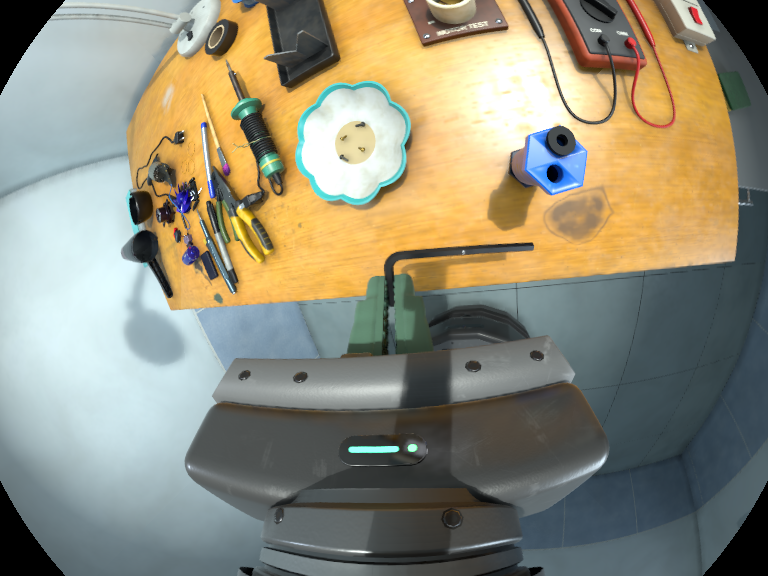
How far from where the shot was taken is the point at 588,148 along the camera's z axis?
14.5 cm

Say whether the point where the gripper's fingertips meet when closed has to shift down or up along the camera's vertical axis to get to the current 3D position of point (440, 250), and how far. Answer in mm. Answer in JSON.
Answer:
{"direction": "up", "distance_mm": 22}

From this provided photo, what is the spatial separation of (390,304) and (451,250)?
0.051 metres

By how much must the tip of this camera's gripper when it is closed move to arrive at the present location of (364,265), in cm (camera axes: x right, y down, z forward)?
(-2.5, -2.4, 11.0)

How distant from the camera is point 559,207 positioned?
0.580 ft

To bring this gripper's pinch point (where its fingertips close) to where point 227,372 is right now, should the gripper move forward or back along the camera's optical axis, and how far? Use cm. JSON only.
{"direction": "back", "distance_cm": 9.0}

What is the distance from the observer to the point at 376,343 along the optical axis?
10.3 centimetres

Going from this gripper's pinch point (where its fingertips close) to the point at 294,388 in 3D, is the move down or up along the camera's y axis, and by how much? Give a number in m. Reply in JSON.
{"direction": "down", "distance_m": 0.028}

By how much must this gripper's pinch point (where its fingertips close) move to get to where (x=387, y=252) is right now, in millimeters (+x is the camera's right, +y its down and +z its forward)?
(-1, -36, 94)

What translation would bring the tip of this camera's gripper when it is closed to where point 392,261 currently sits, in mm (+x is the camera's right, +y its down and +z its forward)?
(0, -16, -14)

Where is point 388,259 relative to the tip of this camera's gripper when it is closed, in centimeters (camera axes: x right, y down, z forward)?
(-0.2, -1.7, -1.3)

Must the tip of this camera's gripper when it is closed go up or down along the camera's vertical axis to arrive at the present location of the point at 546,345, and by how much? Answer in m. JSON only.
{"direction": "down", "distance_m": 0.018}

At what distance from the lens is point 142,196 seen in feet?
1.281

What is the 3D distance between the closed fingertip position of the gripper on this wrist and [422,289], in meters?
0.102

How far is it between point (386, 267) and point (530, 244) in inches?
3.59

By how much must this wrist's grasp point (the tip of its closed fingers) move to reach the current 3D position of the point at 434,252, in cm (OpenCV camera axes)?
(2.5, -2.1, -1.8)

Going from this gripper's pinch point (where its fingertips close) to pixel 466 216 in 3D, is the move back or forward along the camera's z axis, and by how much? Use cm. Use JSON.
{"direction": "forward", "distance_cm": 5.0}

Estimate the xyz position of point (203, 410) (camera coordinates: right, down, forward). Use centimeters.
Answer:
(-75.9, 51.5, 81.8)

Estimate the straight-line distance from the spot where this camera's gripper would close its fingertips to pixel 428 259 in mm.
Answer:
93
